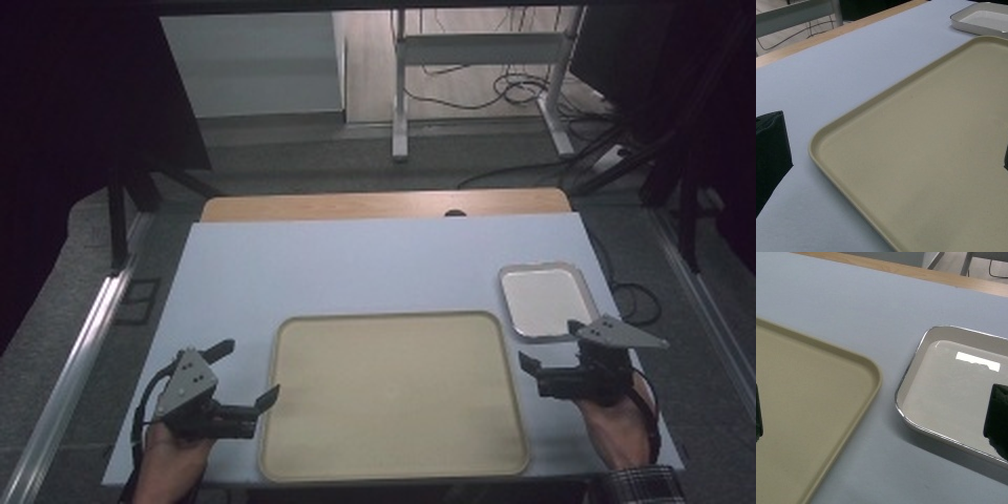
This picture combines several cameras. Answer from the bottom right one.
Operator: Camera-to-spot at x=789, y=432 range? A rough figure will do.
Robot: Roughly 19 centimetres.
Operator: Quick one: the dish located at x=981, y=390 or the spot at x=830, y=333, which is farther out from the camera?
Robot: The more distant is the spot at x=830, y=333.
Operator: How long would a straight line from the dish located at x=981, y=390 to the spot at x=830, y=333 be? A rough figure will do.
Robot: The distance is about 19 centimetres.
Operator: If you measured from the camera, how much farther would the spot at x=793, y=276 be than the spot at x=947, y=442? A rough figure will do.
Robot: 21 centimetres more distance.
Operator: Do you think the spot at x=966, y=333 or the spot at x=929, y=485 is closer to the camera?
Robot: That's the spot at x=929, y=485.
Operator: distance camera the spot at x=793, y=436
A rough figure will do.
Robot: I'd estimate 19 centimetres.
